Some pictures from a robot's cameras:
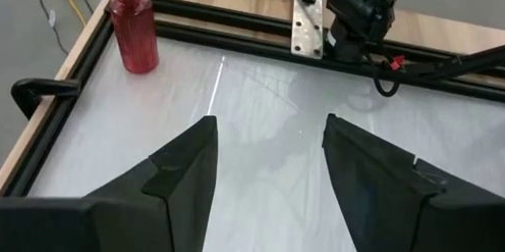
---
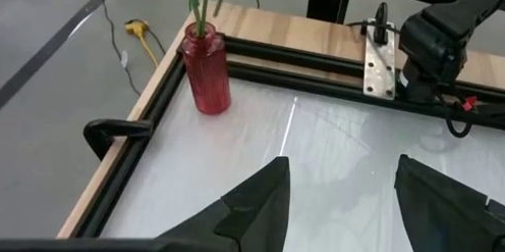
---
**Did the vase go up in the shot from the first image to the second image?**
no

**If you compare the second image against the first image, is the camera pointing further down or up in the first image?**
down

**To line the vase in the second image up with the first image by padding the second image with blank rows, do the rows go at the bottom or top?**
bottom

